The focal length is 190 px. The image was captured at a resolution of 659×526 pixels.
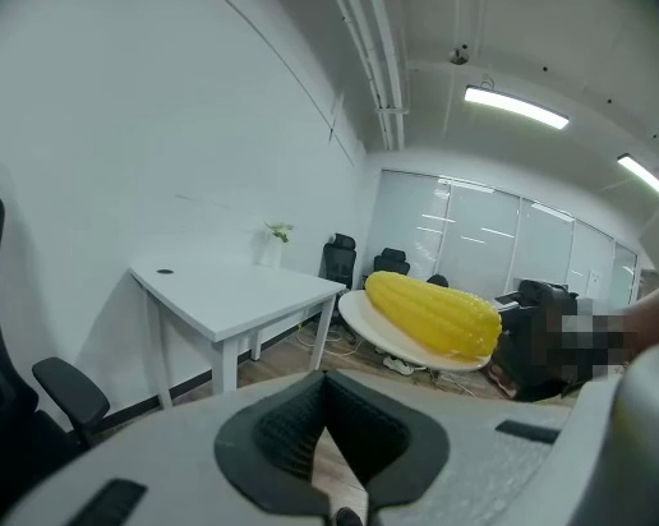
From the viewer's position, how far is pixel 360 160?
2.885 meters

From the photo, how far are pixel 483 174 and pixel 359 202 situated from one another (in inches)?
80.50

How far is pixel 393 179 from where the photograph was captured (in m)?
3.015

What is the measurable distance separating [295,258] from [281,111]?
4.051 feet

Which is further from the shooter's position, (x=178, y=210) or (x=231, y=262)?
(x=231, y=262)

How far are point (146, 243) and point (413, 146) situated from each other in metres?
3.607

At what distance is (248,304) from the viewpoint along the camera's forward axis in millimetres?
569

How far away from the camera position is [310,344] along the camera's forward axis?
6.439 ft

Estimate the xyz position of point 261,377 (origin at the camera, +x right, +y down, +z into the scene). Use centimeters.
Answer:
(-52.2, 87.7, 128.3)

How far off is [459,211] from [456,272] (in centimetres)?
93.9

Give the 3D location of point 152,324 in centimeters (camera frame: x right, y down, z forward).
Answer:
(-81.7, 27.4, 66.6)

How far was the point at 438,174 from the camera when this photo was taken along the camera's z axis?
273.0cm

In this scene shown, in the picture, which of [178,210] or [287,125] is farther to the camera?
[287,125]

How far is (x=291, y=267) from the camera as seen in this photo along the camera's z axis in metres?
1.787

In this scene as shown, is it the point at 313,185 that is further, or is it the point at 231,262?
the point at 313,185

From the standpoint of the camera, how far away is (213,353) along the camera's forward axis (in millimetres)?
432

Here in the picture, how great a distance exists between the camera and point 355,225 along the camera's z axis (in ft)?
10.311

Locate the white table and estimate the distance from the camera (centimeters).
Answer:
(234, 293), 63.8 centimeters
